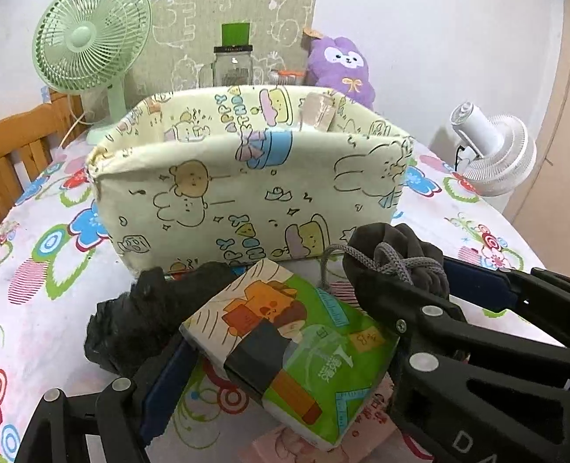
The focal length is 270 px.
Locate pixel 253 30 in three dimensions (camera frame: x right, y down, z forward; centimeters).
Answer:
(-7.2, -45.6, 48.3)

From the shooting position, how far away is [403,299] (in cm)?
9.1

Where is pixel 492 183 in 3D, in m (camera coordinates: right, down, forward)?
(0.558, -0.145, 0.569)

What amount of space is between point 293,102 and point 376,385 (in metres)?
0.257

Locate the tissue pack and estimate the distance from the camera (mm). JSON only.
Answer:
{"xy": [291, 345], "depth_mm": 88}

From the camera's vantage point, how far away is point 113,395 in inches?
2.30

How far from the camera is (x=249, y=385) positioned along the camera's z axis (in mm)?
78

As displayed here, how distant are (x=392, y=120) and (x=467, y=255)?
1.977 feet

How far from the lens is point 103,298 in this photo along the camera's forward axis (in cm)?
16.2

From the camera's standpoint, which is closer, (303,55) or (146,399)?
(146,399)

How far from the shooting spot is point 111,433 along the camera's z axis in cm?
4.4

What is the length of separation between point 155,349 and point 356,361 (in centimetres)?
9.4

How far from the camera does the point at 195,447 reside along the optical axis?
0.321 feet

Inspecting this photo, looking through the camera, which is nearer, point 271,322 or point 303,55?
point 271,322

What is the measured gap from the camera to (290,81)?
0.502m

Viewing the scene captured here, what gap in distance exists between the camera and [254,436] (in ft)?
0.349

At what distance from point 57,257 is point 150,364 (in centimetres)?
20.2

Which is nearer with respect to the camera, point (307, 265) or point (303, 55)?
point (307, 265)
